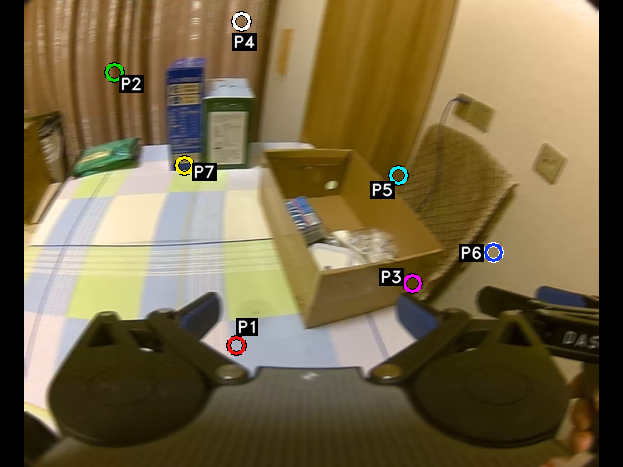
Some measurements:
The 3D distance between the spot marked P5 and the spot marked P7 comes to 34.6 in.
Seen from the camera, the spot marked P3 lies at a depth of 16.2 in.
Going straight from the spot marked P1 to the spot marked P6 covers 31.9 in.
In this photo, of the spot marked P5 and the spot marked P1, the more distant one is the spot marked P5.
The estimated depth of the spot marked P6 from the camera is 28.9 in.
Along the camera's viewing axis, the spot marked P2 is 39.2 in out.
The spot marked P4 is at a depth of 43.2 in.
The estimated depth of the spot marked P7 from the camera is 25.4 in.
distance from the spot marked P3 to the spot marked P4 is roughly 59.3 in
